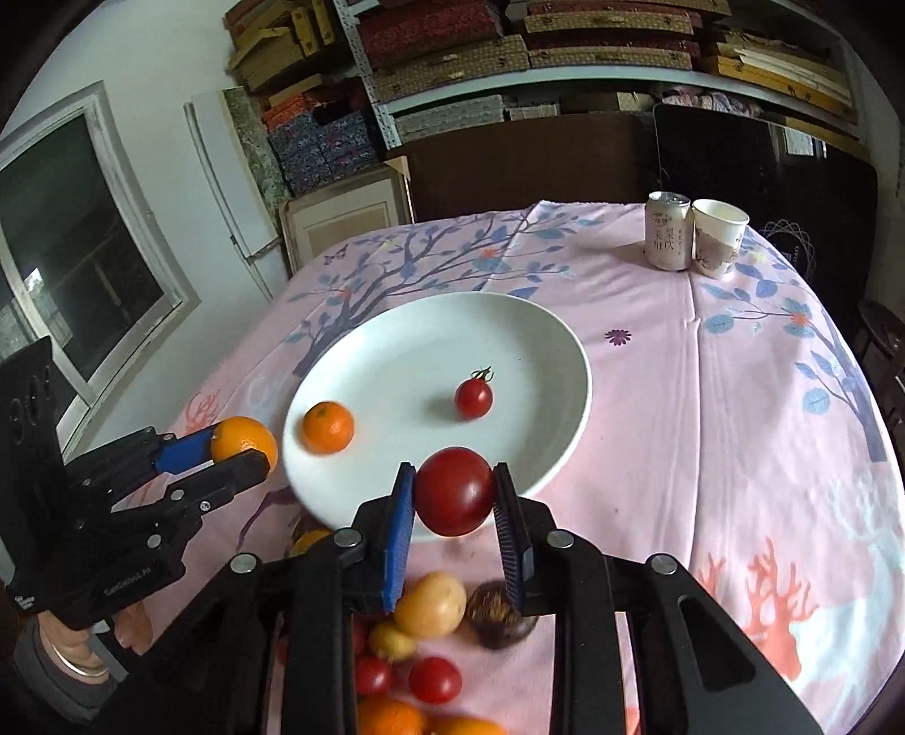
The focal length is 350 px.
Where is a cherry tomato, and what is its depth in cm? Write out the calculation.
Location: (474, 396)
Edges: (473, 372), (474, 419)
Apparent span = √((474 - 473)² + (419 - 372)²) = 47 px
Actual span ≈ 3.6 cm
Distance from the camera = focal length · actual span / apparent span = 350 · 3.6 / 47 = 26.8 cm
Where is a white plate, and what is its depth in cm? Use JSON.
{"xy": [430, 333], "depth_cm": 35.4}
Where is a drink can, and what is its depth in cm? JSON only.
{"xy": [669, 230], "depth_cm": 32.1}
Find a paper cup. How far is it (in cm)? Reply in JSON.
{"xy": [717, 237], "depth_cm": 28.6}
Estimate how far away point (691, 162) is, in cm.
69.2
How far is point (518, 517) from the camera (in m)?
0.090
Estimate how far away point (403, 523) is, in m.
0.092
